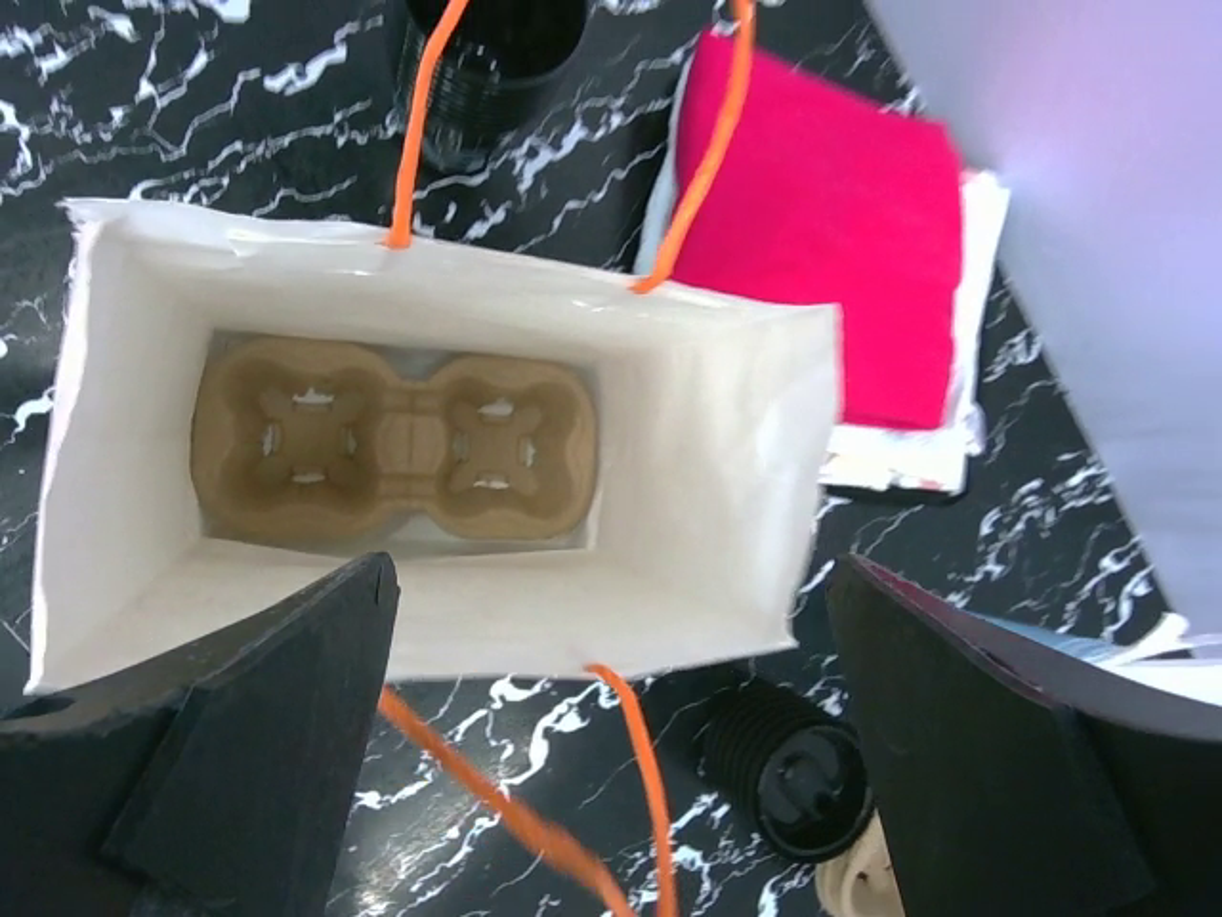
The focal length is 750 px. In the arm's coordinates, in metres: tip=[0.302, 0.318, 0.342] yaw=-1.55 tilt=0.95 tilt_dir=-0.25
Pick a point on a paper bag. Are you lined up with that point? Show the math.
Paper bag: at (715, 386)
Spot straight below the gripper: (435, 517)
Error right in the image ~ 0.092 m
Error up in the image ~ 0.056 m
Image right, in the arm's axes = (cos(yaw), sin(yaw)) = (cos(-1.55), sin(-1.55)) = (0.021, -1.000)
Image up, in the arm's axes = (-sin(yaw), cos(yaw)) = (1.000, 0.021)
Move = error right * image right + error up * image up = 0.092 * (0.021, -1.000) + 0.056 * (1.000, 0.021) = (0.058, -0.091) m
Goal = tip + move = (0.302, 0.318) + (0.058, -0.091) = (0.360, 0.227) m
Distance to move = sqrt(0.058**2 + (-0.091)**2) = 0.108 m
Lined up (within 0.02 m)? 0.108 >= 0.02, so no
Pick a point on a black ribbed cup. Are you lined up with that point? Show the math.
Black ribbed cup: at (787, 763)
Spot straight below the gripper: (435, 517)
Error right in the image ~ 0.214 m
Error up in the image ~ -0.158 m
Image right, in the arm's axes = (cos(yaw), sin(yaw)) = (cos(-1.55), sin(-1.55)) = (0.021, -1.000)
Image up, in the arm's axes = (-sin(yaw), cos(yaw)) = (1.000, 0.021)
Move = error right * image right + error up * image up = 0.214 * (0.021, -1.000) + (-0.158) * (1.000, 0.021) = (-0.154, -0.217) m
Goal = tip + move = (0.302, 0.318) + (-0.154, -0.217) = (0.148, 0.101) m
Distance to move = sqrt((-0.154)**2 + (-0.217)**2) = 0.266 m
Lined up (within 0.02 m)? 0.266 >= 0.02, so no
